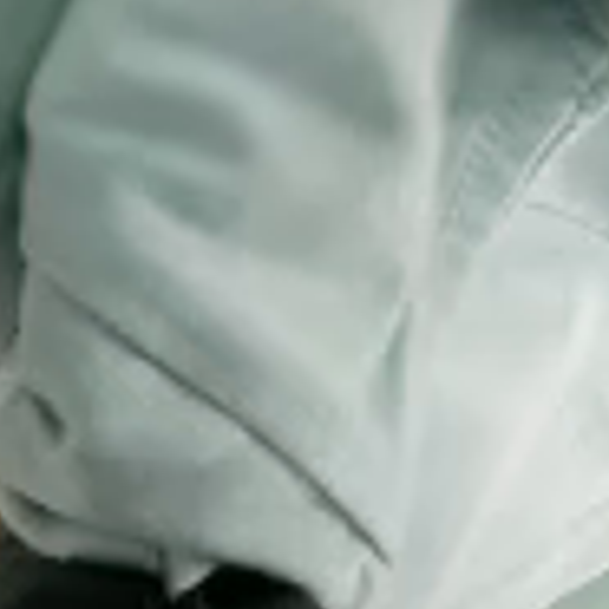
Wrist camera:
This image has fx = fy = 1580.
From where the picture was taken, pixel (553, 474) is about 27.2 cm away.
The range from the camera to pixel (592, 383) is 26.0 cm.
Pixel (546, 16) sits 18.4 cm from the camera.
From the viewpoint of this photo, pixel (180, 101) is 14.7 cm away.
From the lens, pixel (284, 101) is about 15.2 cm away.
